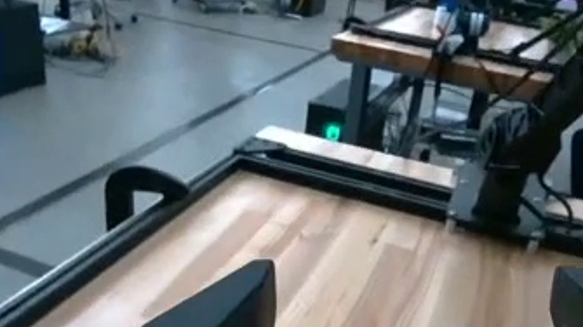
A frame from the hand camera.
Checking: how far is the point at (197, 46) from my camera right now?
Close to 484 centimeters.
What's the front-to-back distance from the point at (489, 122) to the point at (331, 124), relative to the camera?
by 154 centimeters
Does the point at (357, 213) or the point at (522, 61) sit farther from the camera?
The more distant is the point at (522, 61).
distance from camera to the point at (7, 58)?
That's 339 centimeters.
